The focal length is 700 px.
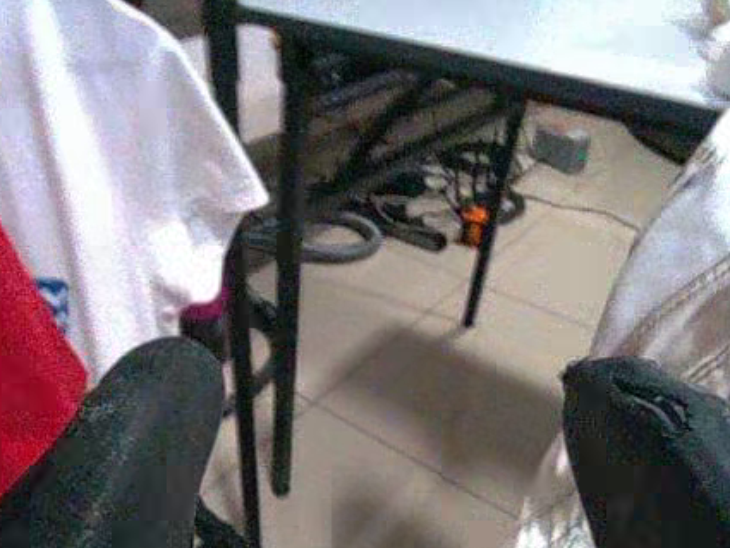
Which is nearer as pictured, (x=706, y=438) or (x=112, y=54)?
(x=706, y=438)

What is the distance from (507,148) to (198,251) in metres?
0.827

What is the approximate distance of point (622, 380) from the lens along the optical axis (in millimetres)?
86

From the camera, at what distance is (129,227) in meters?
0.429

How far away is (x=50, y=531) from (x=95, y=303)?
1.320 ft

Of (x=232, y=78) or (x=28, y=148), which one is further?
(x=232, y=78)

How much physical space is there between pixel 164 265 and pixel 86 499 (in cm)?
39.5

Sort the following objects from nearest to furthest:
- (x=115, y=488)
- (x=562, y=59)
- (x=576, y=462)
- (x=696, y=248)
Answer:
(x=115, y=488) < (x=576, y=462) < (x=696, y=248) < (x=562, y=59)

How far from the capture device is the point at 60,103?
0.386 m

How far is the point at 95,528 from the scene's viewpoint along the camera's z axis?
5.9cm

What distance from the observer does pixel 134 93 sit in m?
0.390

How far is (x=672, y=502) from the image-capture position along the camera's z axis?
7.2 centimetres

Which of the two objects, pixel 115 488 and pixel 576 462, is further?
pixel 576 462

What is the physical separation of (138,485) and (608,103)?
47.5 cm

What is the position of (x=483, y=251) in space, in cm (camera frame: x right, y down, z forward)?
(21.3, -3.7, 127.5)

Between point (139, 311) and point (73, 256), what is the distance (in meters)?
0.059

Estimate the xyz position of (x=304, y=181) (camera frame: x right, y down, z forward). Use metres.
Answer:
(-0.065, -0.097, 0.749)

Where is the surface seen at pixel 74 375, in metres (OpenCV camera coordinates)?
(-0.160, 0.056, 0.374)

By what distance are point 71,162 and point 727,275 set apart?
0.348 m

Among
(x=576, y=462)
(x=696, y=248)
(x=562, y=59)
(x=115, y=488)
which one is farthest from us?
(x=562, y=59)

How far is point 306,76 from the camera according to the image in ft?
2.204

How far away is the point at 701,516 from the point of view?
0.067m

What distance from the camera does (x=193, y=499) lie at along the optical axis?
3.50 inches
